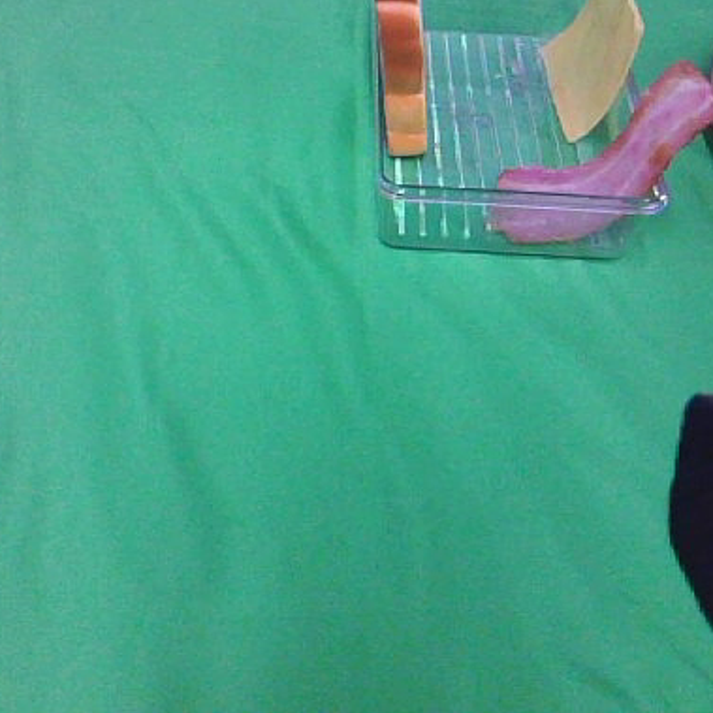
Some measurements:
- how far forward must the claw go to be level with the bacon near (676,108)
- Something like 0.316 metres.
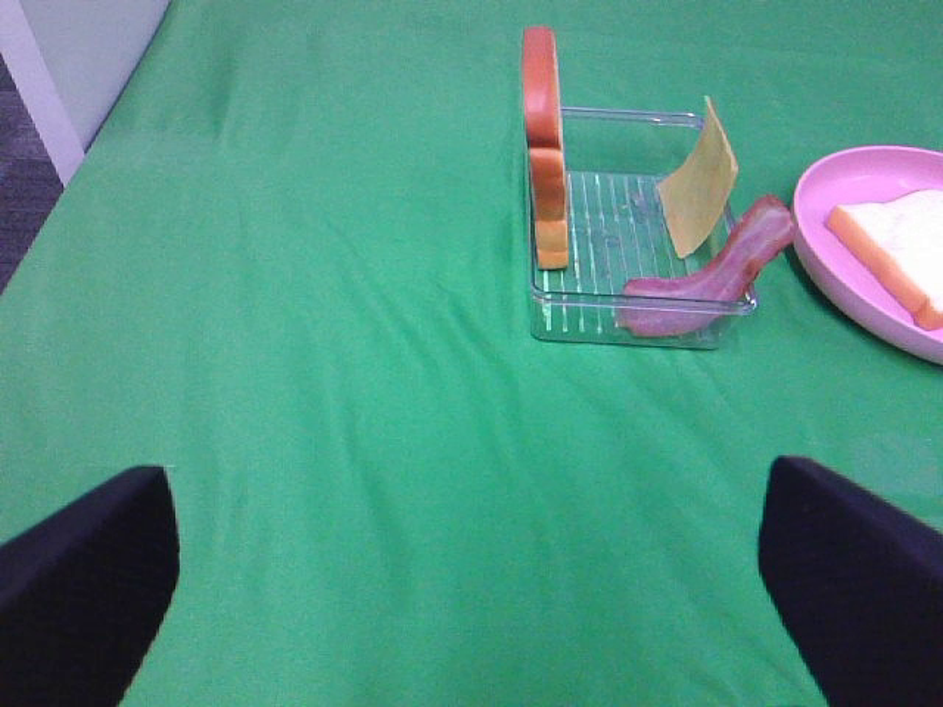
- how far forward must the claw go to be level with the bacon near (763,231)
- Something like 0.316 metres.
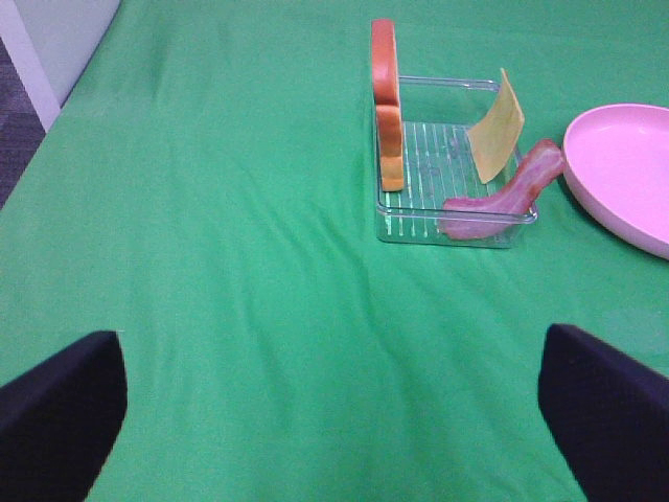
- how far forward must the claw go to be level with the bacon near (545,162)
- Something like 0.315 metres.
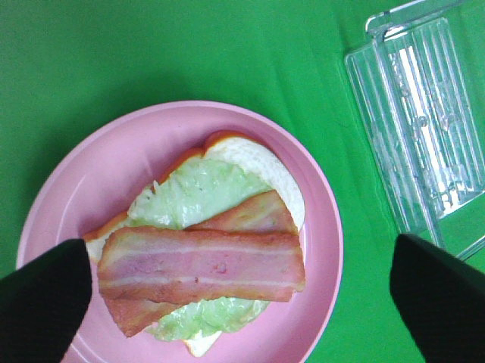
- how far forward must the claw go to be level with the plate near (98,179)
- Something like 0.114 metres.
